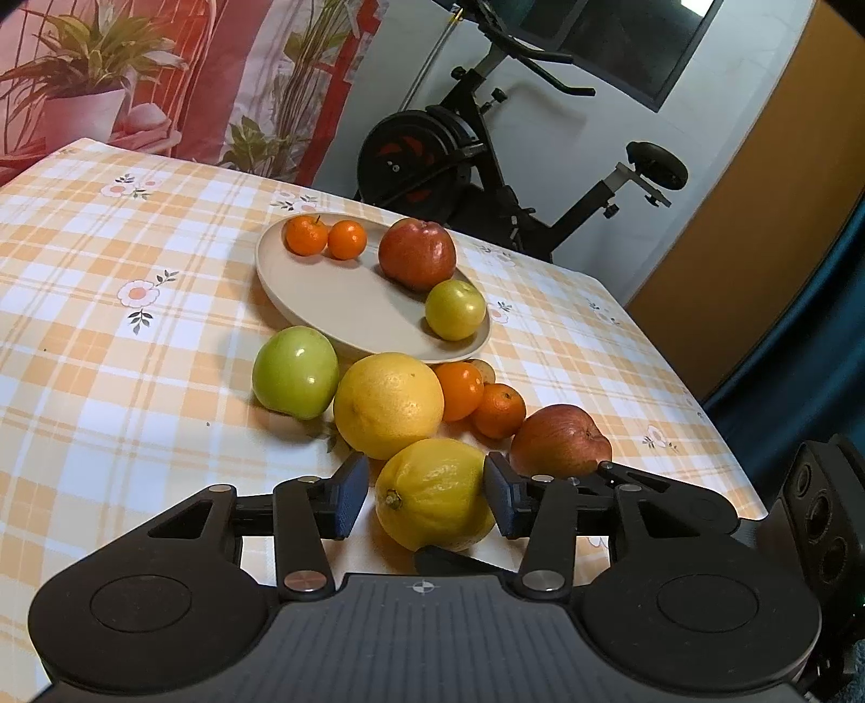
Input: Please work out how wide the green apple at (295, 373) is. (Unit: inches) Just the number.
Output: 1.7
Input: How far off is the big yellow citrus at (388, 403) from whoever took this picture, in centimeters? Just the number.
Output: 18.9
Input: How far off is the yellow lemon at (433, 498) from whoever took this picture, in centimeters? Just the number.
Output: 14.9
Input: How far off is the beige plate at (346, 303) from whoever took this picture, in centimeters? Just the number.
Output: 30.1
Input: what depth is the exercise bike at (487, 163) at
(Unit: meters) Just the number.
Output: 1.203
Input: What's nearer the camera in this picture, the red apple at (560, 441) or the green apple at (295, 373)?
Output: green apple
